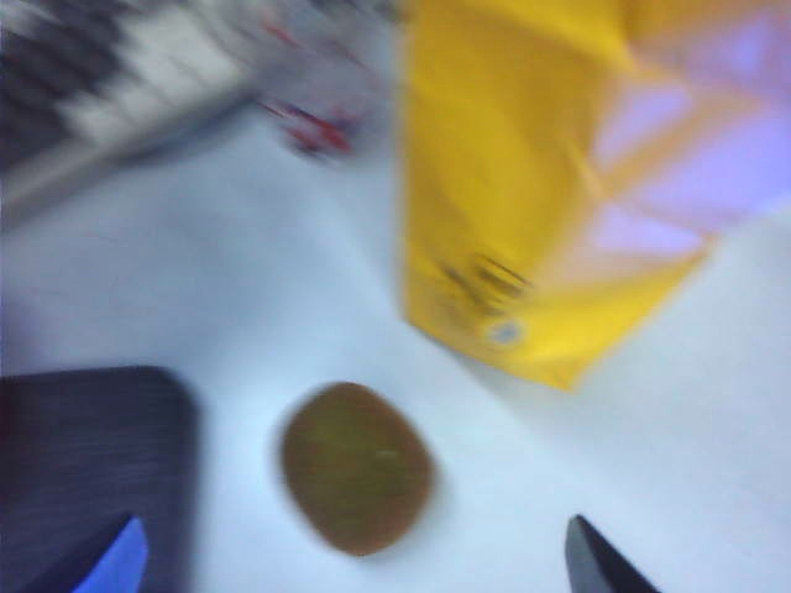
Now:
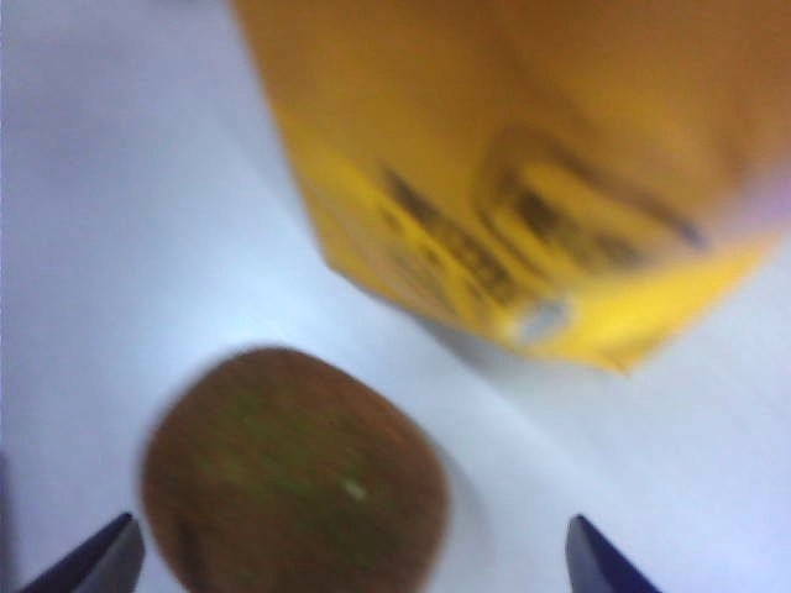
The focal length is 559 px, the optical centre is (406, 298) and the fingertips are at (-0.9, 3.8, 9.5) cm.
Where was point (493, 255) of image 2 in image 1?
[477, 293]
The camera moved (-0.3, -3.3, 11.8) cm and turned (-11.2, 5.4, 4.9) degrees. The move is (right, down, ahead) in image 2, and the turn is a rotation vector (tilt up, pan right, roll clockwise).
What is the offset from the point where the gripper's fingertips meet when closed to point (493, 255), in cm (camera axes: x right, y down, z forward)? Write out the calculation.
In image 1: (477, 293)
Lens distortion: too large to triangulate
Depth by eye ≈ 7.5 cm
Right of the camera = (x - centre x) × depth / focal length = (493 - 406) × 7.5 / 559 = 1.2 cm
Down from the camera = (y - centre y) × depth / focal length = (255 - 298) × 7.5 / 559 = -0.6 cm
Offset = (right, down, depth) - fingertips = (1.2, -0.6, 7.5) - (-0.9, 3.8, 9.5) = (2.1, -4.4, -2.0) cm
Would the fingertips close on that exact spot? no
